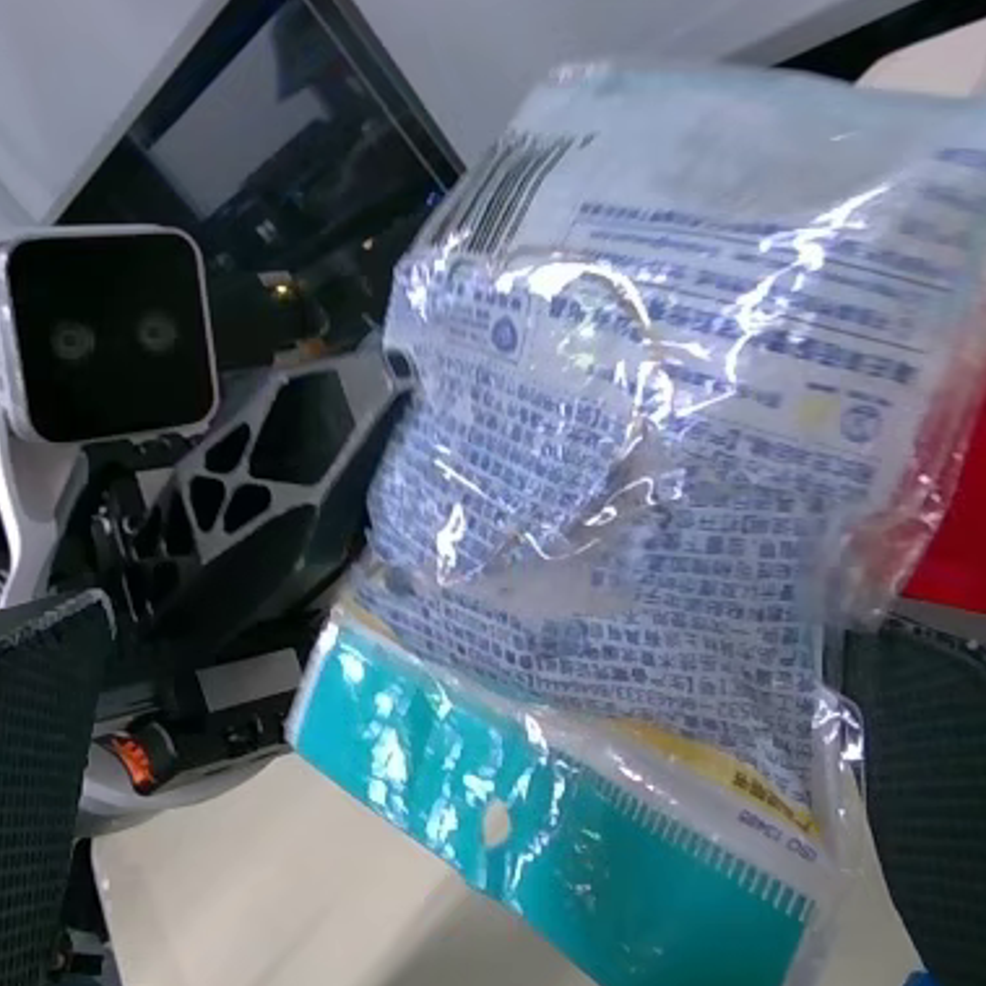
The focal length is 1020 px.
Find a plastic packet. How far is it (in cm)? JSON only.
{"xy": [680, 409], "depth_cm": 9.5}
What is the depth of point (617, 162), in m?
0.106
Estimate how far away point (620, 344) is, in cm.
10.0
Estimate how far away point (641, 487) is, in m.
0.099
